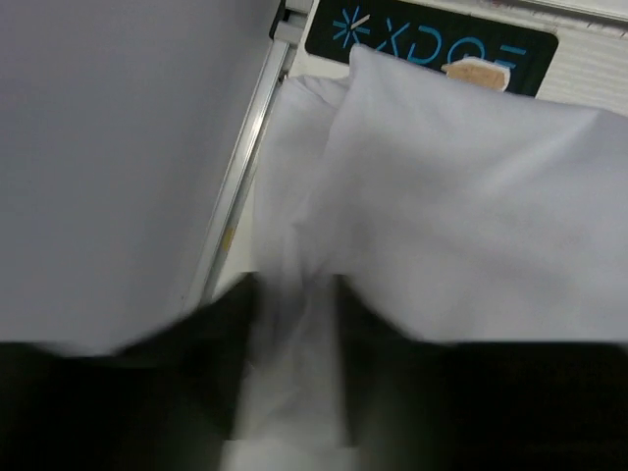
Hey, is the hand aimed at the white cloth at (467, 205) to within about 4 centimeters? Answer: Nope
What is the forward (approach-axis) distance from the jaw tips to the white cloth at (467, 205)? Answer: Approximately 26 millimeters
